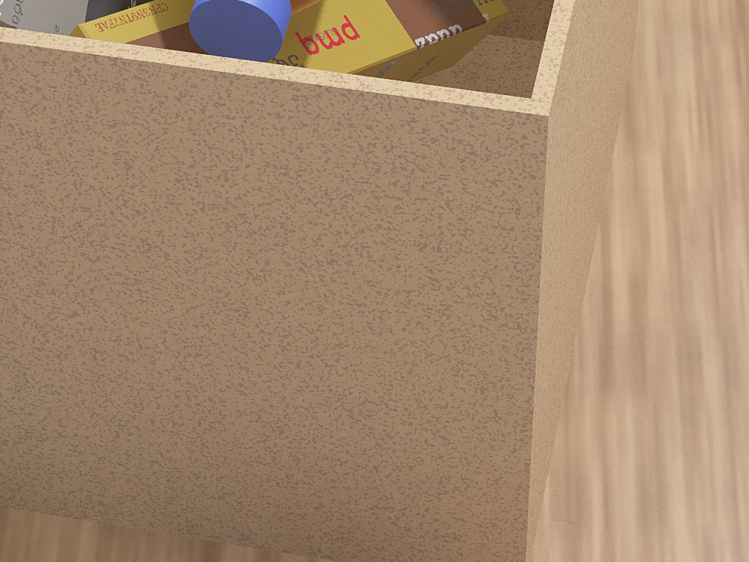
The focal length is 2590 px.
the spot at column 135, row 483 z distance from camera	84 cm
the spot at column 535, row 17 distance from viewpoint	100 cm
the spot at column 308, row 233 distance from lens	73 cm
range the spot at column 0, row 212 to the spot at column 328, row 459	13 cm
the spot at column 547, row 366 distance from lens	80 cm
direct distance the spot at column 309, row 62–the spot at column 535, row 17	17 cm
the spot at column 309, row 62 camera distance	86 cm
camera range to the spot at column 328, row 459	81 cm
